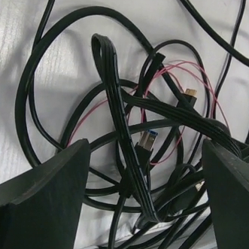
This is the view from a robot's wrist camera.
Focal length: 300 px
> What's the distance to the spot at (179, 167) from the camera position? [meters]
0.282 meters
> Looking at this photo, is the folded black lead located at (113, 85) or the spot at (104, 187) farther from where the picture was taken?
the spot at (104, 187)
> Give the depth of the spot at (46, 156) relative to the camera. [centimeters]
20.0 centimeters
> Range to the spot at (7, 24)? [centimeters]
16.4 centimeters
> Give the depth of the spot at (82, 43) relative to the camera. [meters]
0.193 meters
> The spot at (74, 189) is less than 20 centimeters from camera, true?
yes
